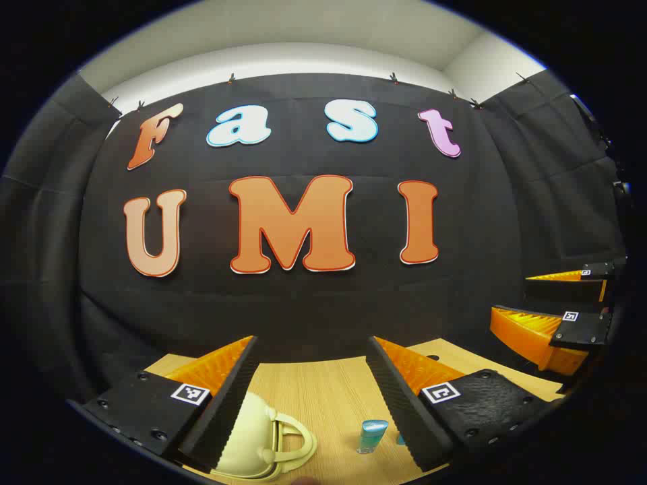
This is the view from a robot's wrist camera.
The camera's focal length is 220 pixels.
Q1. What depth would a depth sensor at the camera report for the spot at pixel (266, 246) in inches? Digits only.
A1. 18.1

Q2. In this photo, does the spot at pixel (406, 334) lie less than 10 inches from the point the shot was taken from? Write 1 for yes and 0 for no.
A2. 0

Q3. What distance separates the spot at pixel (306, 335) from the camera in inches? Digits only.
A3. 19.0

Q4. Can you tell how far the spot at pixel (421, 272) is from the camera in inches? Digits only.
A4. 21.2

